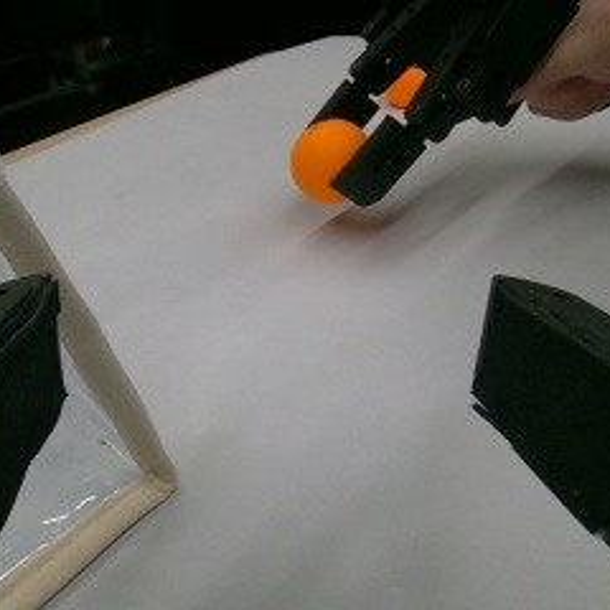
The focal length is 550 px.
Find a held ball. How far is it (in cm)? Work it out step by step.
Pixel: (326, 158)
Opposite edges: (311, 197), (336, 120)
Size in the image = √((336 - 311)² + (197 - 120)²) = 81 px
Actual size ≈ 3.7 cm
Depth = focal length × actual size / size in the image = 550 × 3.7 / 81 = 25.1 cm
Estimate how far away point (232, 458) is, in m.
0.183
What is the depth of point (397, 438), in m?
0.181
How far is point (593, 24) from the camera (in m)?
0.231
